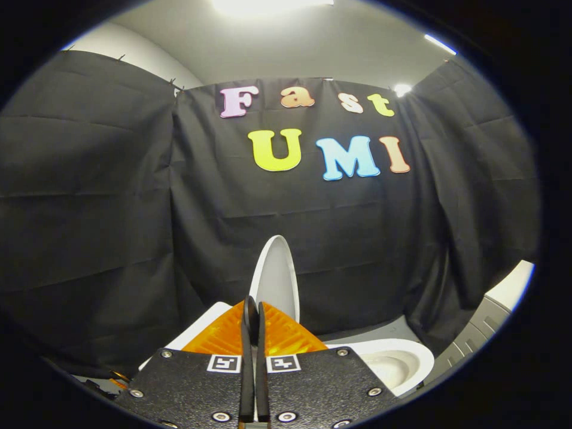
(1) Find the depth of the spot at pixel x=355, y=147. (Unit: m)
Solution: 1.161
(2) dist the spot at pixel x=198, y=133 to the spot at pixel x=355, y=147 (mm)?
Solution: 1010
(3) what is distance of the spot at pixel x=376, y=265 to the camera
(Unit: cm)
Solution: 112.2
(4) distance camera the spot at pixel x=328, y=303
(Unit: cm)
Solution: 108.4
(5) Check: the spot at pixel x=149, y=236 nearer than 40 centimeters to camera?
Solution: nope
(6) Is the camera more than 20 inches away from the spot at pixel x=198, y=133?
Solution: yep
